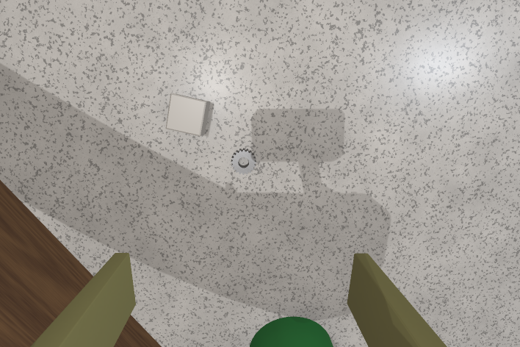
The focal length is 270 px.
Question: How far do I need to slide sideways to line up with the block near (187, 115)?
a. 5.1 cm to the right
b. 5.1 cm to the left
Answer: b

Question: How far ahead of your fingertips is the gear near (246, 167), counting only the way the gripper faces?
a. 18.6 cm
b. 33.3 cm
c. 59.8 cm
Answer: a

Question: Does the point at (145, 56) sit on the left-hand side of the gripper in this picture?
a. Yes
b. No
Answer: a

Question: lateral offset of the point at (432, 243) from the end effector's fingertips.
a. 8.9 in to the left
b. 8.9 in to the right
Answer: b

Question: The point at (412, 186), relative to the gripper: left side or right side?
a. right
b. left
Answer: a

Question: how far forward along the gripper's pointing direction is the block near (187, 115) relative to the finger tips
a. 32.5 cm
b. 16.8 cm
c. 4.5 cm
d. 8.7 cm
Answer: b

